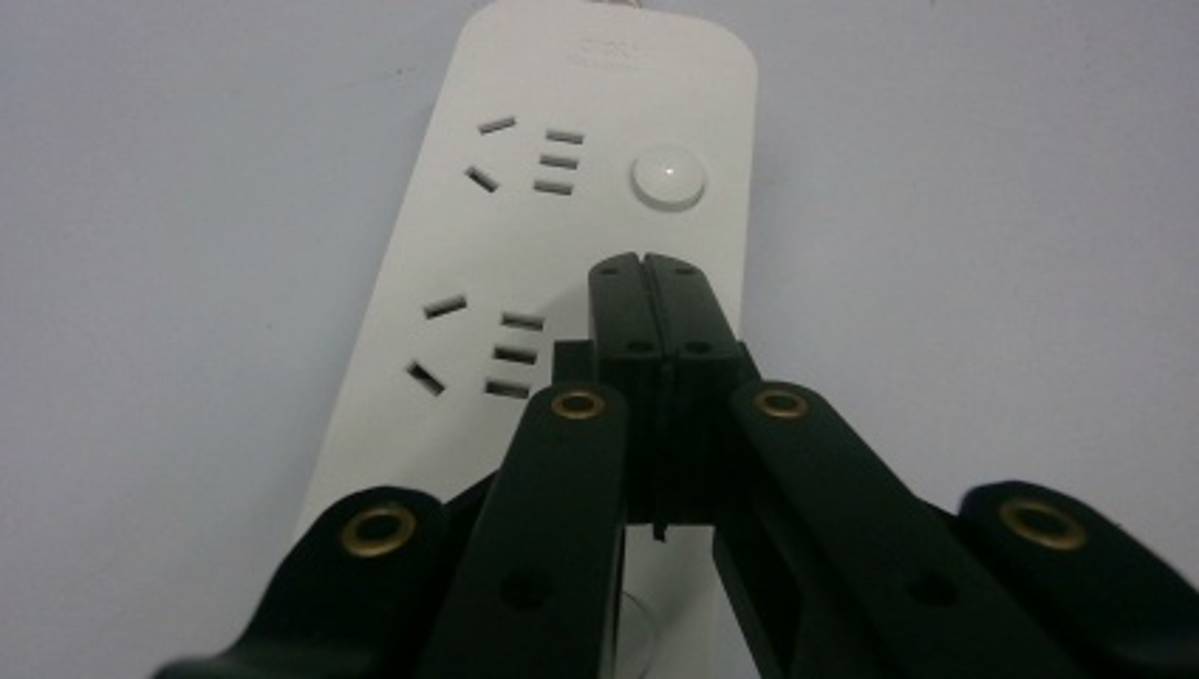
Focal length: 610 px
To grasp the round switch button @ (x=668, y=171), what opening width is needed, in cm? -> 1.5 cm.
